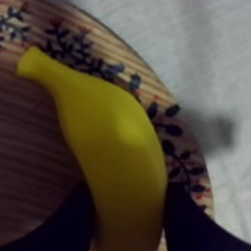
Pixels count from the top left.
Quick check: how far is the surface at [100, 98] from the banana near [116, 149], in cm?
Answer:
1.9 cm
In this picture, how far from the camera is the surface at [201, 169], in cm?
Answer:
14.3 cm
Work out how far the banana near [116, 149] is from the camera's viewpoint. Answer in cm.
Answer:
10.4 cm
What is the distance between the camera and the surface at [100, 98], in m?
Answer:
0.101 m
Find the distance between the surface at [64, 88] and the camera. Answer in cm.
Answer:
10.2 cm
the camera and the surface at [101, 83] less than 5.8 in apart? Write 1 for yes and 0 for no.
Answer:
1
